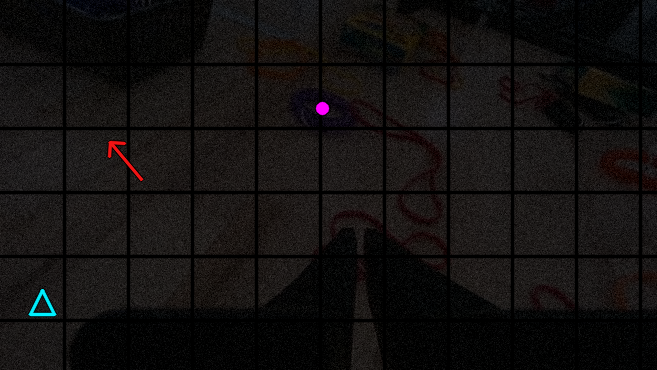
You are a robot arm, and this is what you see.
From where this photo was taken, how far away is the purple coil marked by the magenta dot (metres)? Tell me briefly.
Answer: Around 0.269 m.
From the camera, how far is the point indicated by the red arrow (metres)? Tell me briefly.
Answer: About 0.195 m from the camera.
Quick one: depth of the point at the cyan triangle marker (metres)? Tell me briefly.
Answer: Somewhere near 0.131 m.
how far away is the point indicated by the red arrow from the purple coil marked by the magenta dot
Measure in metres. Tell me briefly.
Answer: About 0.149 m.
